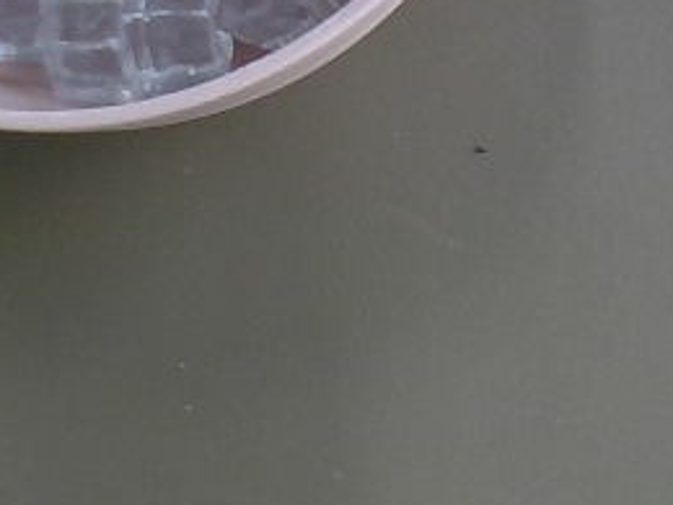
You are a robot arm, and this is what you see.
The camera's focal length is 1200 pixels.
1. How far into the scene is the point at x=11, y=172, counting from the camera?
34.5 cm
2. How far is it from the point at x=425, y=350 over to the point at x=324, y=244?
4.0 cm
3. Guess how far the point at x=216, y=146 is from the lens.
33.7 cm
4. Measured from the camera, is the point at x=425, y=350 farther than the point at x=301, y=50?
yep
5. What's the 3D distance the point at x=454, y=389 to the point at x=216, y=146?
9.3 cm
6. The point at x=454, y=389 — depth?
32.1 cm
7. how far away is the point at x=324, y=244 from the camera in this shot
33.0 cm
